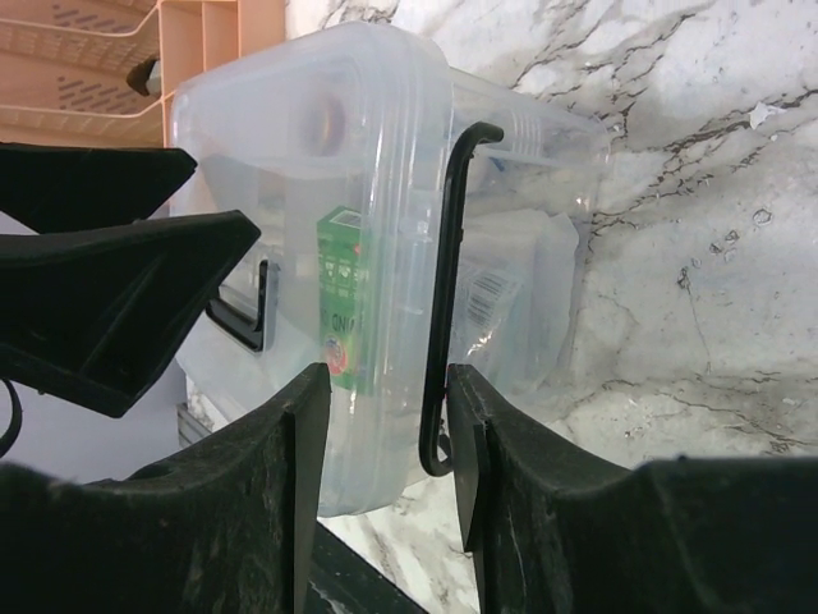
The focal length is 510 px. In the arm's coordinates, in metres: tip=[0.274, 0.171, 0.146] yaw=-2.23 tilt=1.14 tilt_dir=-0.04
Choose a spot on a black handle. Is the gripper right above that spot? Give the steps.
Black handle: pixel (478, 133)
Going straight down, the gripper lands at: (431, 364)
Gap right in the image: about 0.014 m
Gap up in the image: about 0.070 m
Image right, in the arm's axes = (cos(yaw), sin(yaw)) = (cos(-2.23), sin(-2.23)) = (-0.612, -0.790)
Image up, in the arm's axes = (-sin(yaw), cos(yaw)) = (0.790, -0.612)
Move = gap right * image right + gap up * image up = 0.014 * (-0.612, -0.790) + 0.070 * (0.790, -0.612) = (0.047, -0.054) m
New position = tip + move = (0.274, 0.171) + (0.047, -0.054) = (0.321, 0.117) m
Length of the move = sqrt(0.047^2 + (-0.054)^2) = 0.072 m
Lined up (within 0.02 m)? 0.072 >= 0.02, so no
